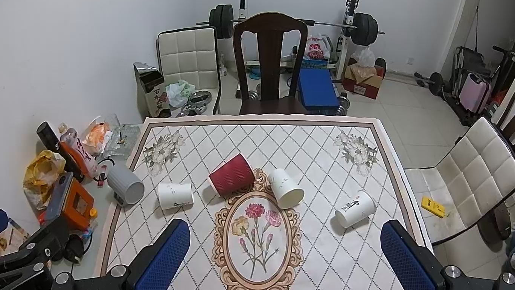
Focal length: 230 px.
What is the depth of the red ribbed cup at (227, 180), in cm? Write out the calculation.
Physical size ≈ 10.4 cm
Opposite edges: (215, 189), (249, 166)
Size in the image = √((249 - 215)² + (189 - 166)²) = 41 px
Depth = focal length · physical size / size in the image = 230 · 10.4 / 41 = 58.3 cm
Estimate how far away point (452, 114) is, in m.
2.252
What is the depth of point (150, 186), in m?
0.598
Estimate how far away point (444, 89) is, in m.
2.439
